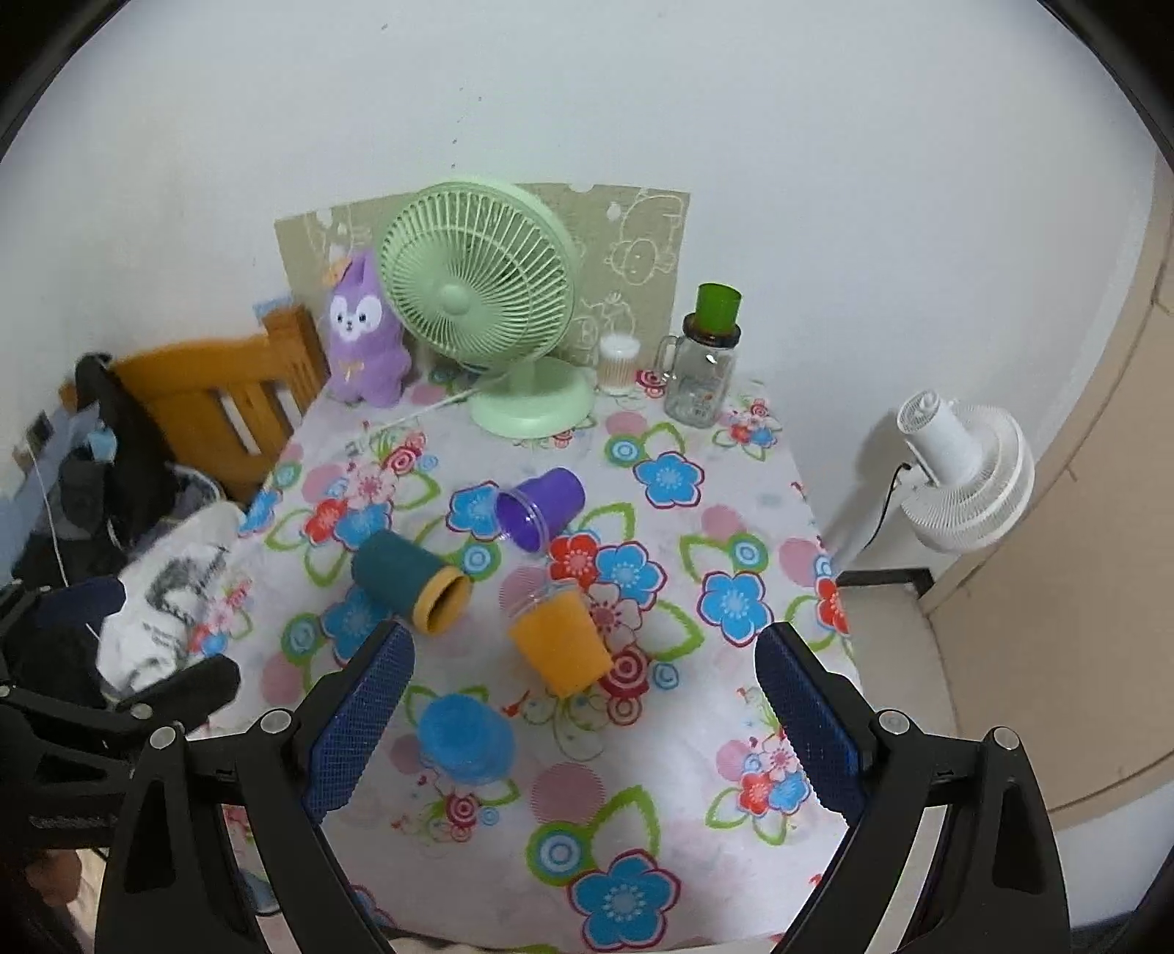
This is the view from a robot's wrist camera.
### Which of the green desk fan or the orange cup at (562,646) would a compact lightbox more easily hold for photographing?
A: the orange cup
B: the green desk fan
A

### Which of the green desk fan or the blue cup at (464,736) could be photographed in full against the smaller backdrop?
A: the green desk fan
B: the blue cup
B

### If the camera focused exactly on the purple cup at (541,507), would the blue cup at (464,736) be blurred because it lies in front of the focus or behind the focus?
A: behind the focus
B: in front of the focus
B

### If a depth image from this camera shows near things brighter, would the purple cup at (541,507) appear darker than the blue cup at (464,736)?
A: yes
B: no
A

